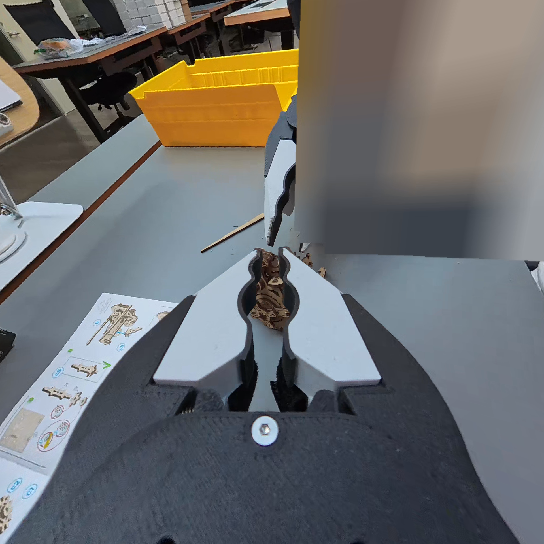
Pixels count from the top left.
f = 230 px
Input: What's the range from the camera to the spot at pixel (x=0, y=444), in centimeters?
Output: The spot at pixel (x=0, y=444) sits about 18.6 centimeters away.
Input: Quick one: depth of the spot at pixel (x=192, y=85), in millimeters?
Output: That's 564 millimeters.
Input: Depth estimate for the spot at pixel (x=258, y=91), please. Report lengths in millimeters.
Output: 365 millimeters.
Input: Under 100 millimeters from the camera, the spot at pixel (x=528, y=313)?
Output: no
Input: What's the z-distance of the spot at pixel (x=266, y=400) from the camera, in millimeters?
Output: The depth is 185 millimeters.
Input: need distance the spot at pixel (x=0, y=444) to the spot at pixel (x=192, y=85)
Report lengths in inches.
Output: Straight line: 28.0 inches.
